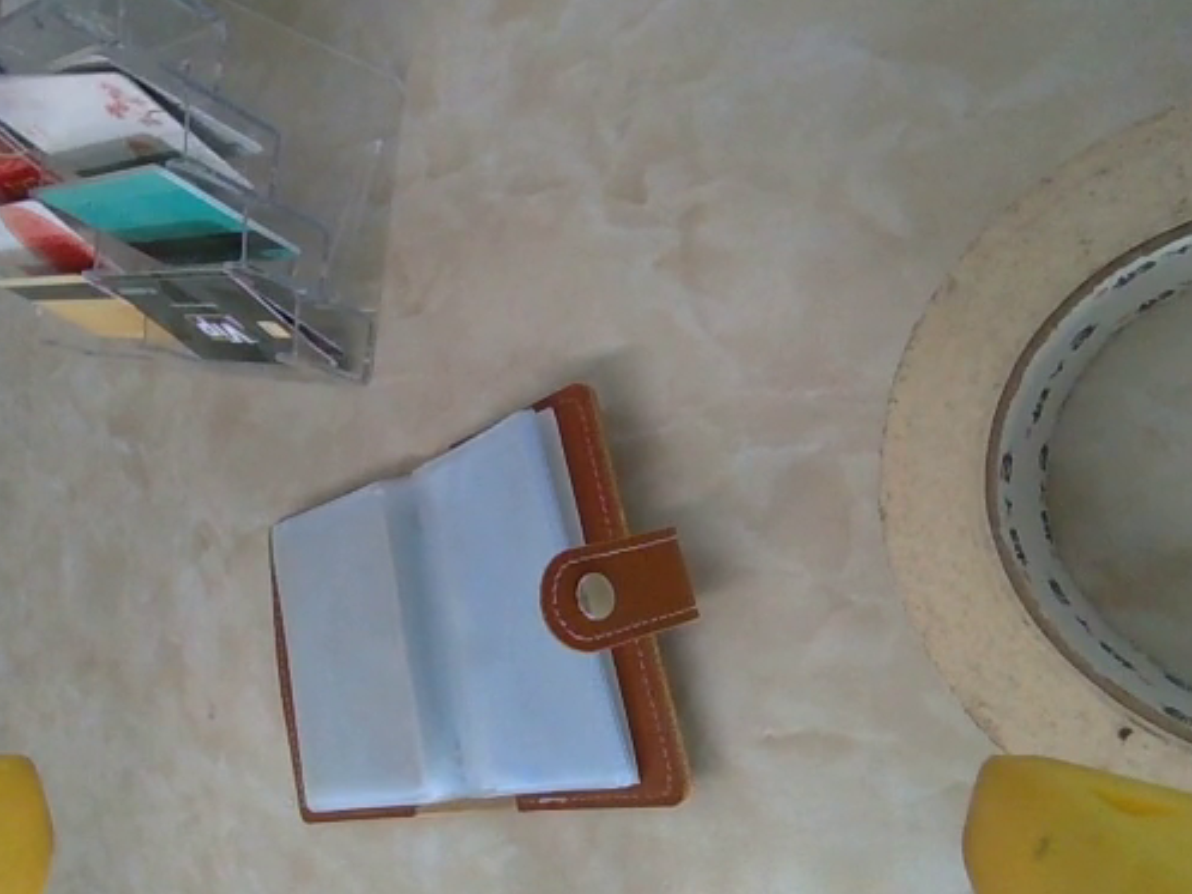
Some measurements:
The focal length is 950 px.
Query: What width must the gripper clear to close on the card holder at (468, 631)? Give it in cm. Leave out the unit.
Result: 10.0
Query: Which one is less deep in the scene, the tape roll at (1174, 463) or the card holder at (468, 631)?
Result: tape roll
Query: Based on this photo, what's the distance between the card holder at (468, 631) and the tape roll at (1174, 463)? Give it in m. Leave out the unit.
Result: 0.169
